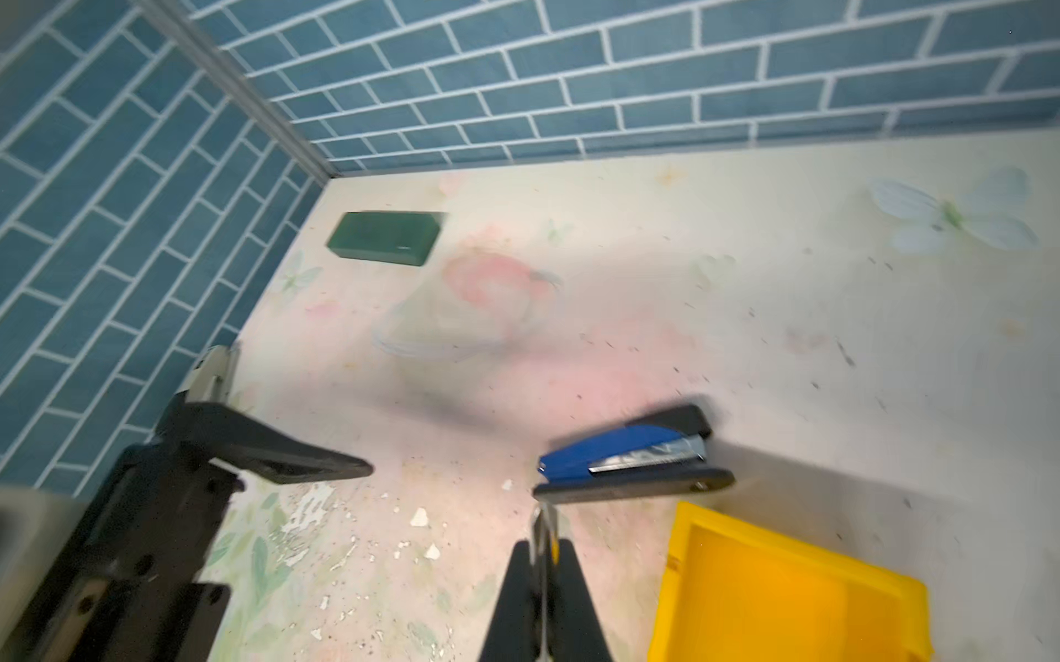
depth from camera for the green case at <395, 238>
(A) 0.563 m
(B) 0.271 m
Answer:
A
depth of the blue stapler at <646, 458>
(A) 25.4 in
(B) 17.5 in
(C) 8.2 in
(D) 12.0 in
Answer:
D
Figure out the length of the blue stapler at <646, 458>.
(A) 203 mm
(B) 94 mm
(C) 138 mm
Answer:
C
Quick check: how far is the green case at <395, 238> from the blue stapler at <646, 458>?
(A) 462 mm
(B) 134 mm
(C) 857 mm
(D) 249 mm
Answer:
A
